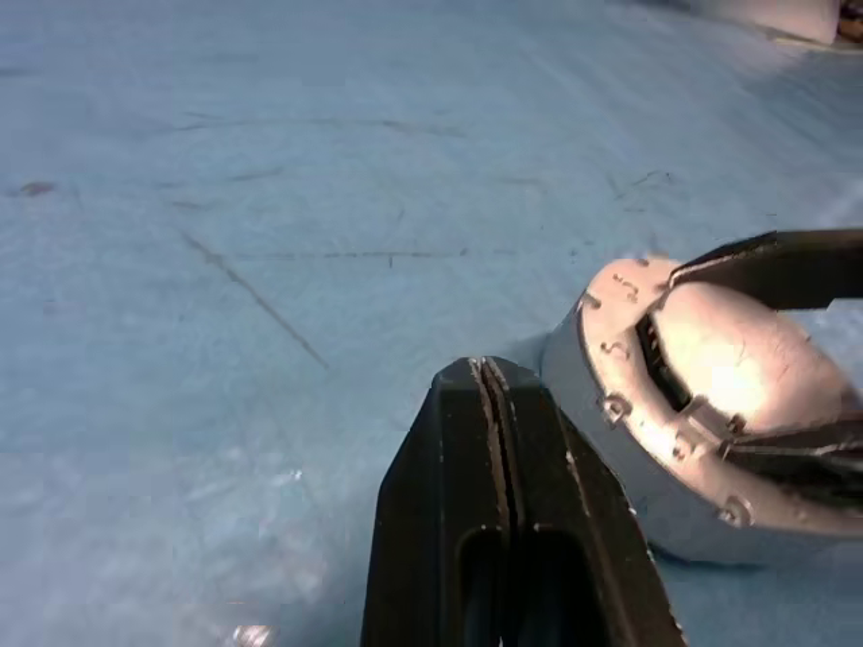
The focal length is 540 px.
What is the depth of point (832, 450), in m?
0.120
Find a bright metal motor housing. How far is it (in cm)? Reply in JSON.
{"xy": [661, 371], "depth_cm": 14.1}
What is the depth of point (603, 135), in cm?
33.3
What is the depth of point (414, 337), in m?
0.173
